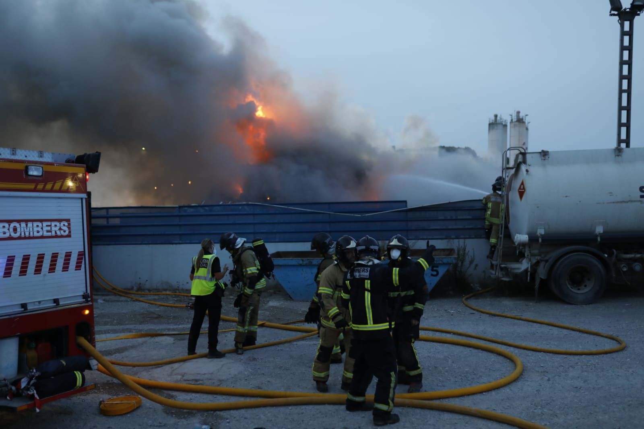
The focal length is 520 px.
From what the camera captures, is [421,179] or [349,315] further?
[421,179]

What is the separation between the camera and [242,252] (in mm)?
7238

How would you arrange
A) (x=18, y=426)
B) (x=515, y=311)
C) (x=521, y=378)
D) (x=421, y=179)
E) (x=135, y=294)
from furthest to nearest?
(x=421, y=179) > (x=135, y=294) > (x=515, y=311) > (x=521, y=378) > (x=18, y=426)

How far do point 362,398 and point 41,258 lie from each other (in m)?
3.14

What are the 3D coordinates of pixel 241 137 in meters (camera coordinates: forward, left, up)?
(19.17, 2.93, 2.80)

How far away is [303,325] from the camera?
8891 mm

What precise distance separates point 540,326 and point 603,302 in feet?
8.76

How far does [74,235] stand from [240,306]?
2.81 metres

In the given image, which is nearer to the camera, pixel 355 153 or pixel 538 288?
pixel 538 288

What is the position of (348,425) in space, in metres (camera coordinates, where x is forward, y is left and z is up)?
(4.66, -0.24, -1.88)

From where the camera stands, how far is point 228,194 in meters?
19.5

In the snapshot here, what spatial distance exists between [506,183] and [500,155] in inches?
1194

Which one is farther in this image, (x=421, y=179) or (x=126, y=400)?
(x=421, y=179)

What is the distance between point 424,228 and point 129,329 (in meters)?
6.59

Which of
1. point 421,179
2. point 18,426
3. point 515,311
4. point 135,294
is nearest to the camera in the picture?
point 18,426

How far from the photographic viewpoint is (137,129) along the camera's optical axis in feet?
61.2

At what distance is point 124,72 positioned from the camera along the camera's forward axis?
57.0 feet

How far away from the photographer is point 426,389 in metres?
5.52

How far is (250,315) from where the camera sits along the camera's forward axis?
285 inches

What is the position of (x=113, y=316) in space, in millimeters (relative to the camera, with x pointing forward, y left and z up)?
(9945, 3947, -1941)

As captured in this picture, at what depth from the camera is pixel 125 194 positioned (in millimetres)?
26625

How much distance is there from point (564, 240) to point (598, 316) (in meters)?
1.66

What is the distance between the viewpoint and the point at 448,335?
7.85 m
